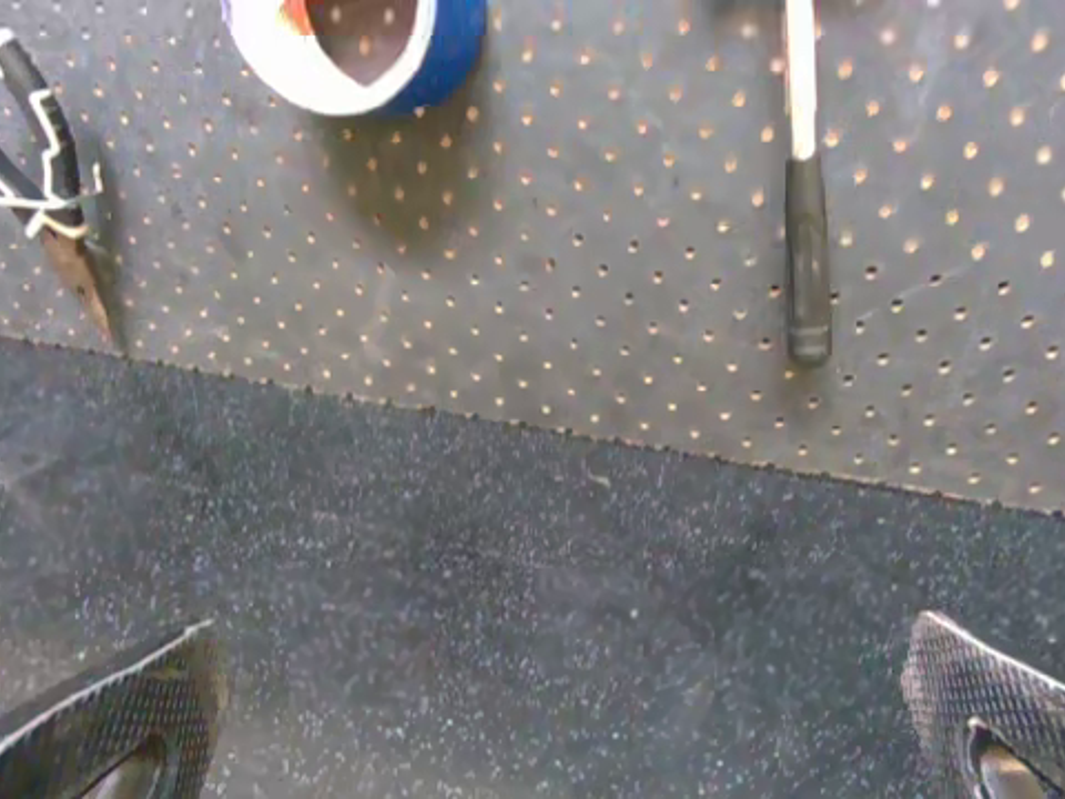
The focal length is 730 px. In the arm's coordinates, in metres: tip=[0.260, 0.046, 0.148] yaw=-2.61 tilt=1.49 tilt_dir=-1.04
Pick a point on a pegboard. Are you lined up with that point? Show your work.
Pegboard: at (500, 258)
Going straight down, the gripper lands: below the picture
Gap right in the picture ≈ -0.039 m
Gap up in the picture ≈ 0.270 m
Picture right, in the arm's axes = (cos(yaw), sin(yaw)) = (cos(-2.61), sin(-2.61)) = (-0.862, -0.507)
Picture up, in the arm's axes = (-sin(yaw), cos(yaw)) = (0.507, -0.862)
Move = gap right × picture right + gap up × picture up = -0.039 × (-0.862, -0.507) + 0.270 × (0.507, -0.862) = (0.171, -0.213) m
Target = tip + move = (0.260, 0.046) + (0.171, -0.213) = (0.431, -0.167) m
Length of the move = √(0.171² + (-0.213)²) = 0.273 m
Lined up (within 0.02 m)? 0.273 ≥ 0.02, so no
